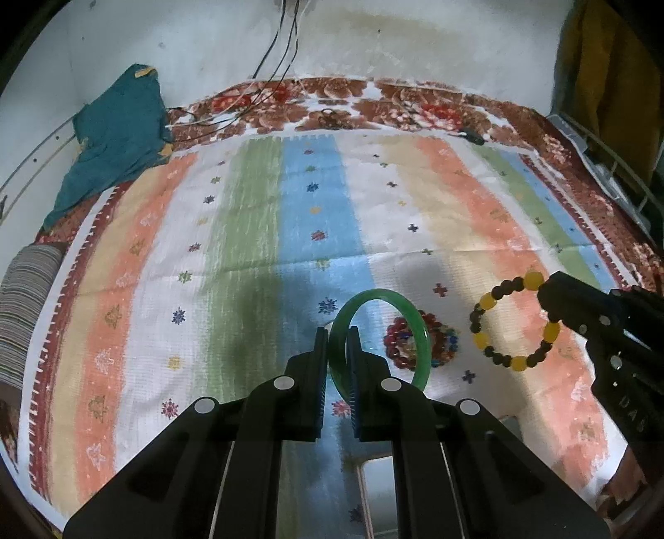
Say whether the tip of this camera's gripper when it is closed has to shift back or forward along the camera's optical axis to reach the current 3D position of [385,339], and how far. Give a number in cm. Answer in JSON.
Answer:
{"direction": "forward", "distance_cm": 13.9}

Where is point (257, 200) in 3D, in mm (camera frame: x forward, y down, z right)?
(404, -124, -134)

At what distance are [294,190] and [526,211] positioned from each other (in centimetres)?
48.4

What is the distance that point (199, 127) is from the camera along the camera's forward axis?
0.590 metres

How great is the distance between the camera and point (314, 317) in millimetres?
285

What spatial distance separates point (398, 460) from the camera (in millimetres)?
51

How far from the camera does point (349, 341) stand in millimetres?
110

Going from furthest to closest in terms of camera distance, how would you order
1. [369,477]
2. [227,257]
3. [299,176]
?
[299,176] > [227,257] > [369,477]

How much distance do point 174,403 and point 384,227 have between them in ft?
1.177

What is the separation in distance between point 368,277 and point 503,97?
3.624 feet

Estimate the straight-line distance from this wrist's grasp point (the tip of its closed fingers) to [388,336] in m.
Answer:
0.156

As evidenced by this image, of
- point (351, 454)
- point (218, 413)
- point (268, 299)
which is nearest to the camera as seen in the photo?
point (218, 413)

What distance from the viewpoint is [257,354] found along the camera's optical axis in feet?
0.832

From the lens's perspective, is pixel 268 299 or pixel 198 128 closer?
pixel 268 299

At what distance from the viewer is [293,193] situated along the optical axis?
415mm

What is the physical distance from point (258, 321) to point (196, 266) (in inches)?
5.15

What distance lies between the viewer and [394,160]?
1.618ft

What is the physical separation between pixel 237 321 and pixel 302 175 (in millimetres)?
296

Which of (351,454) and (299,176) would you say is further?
(299,176)

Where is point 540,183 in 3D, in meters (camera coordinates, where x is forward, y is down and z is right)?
(0.524, -0.256, 0.582)

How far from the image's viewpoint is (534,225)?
0.402m

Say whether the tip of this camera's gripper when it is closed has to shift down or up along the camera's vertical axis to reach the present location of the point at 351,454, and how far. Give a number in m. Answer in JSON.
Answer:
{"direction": "down", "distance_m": 0.137}

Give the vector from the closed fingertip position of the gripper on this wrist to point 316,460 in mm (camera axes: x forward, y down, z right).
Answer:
(61, 140, -19)

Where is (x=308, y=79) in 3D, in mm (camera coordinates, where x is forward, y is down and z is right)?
(676, -656, -94)

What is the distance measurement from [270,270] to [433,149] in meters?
0.490

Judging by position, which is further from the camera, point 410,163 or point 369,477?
point 410,163

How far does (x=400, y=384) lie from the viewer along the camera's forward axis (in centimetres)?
7.7
